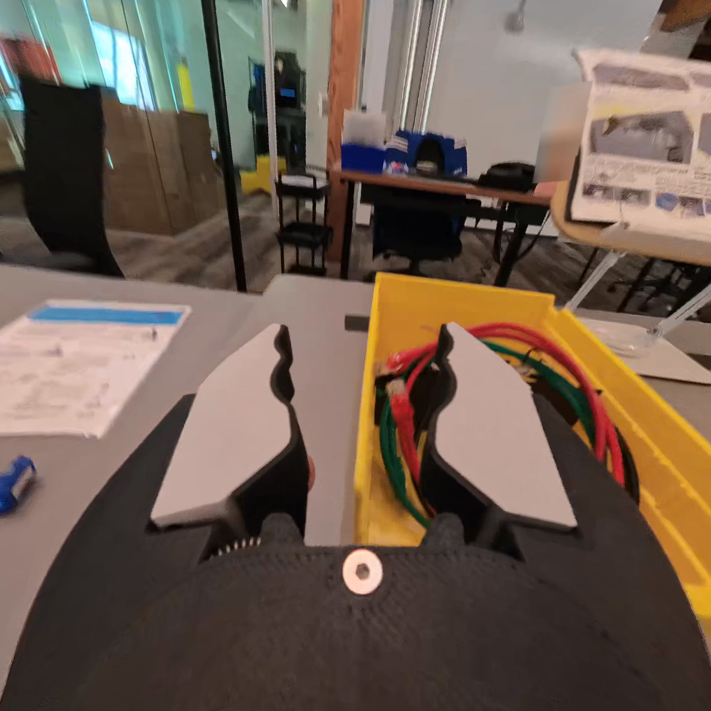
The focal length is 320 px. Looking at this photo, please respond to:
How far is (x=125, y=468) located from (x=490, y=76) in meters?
4.855

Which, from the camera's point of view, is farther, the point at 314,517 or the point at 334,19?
the point at 334,19

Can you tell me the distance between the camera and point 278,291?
549 mm

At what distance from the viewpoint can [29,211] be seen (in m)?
1.078

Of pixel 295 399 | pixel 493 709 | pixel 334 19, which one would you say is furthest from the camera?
pixel 334 19

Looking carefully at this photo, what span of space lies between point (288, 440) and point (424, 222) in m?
2.123

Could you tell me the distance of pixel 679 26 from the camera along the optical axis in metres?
4.626

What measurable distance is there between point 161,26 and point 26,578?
5.736m

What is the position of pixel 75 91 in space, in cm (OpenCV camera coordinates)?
(-73.7, -69.9, 85.3)

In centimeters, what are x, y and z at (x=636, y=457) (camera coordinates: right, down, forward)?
(20.6, 7.5, 22.8)

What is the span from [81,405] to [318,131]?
14.553 feet

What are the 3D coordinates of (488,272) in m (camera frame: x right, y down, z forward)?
(1.297, -0.808, 3.030)

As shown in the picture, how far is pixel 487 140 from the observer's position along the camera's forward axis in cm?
376.1

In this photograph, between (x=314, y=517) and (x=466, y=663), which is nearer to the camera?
(x=466, y=663)

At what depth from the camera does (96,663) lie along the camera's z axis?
0.138 feet

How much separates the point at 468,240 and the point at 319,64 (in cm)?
248.5

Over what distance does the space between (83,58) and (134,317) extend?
5789 millimetres

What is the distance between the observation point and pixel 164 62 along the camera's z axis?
3887 millimetres

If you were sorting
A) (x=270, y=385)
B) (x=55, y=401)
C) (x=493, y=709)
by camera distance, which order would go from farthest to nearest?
(x=55, y=401), (x=270, y=385), (x=493, y=709)

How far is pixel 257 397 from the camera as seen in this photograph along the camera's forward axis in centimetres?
8.8

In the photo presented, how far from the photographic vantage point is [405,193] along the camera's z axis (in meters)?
1.548

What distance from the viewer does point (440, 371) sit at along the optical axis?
101 millimetres

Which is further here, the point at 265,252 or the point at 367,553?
the point at 265,252
